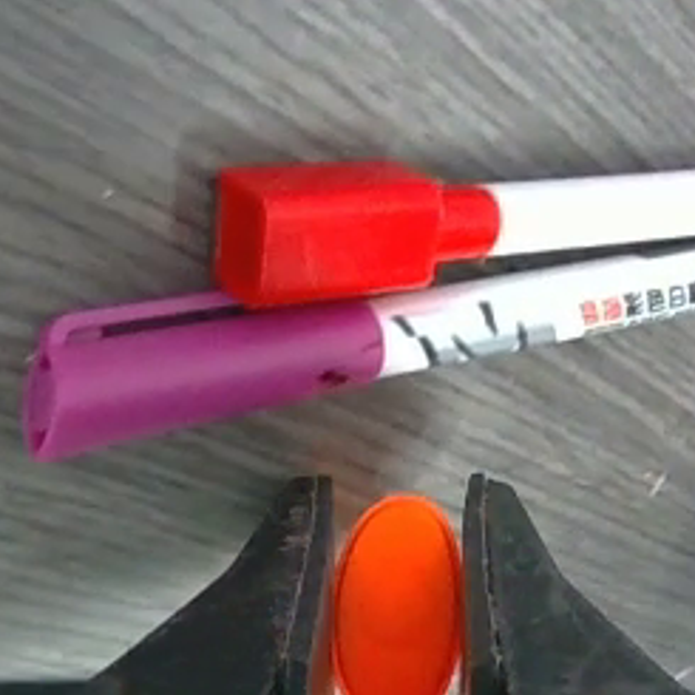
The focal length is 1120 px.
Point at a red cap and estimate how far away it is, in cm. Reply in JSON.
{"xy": [304, 231], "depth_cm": 11.8}
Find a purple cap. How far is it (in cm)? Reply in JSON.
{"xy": [148, 370], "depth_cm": 11.7}
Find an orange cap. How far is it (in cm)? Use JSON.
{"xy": [398, 563], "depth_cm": 13.3}
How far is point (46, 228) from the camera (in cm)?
11.4
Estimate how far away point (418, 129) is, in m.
0.136
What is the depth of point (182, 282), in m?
0.126
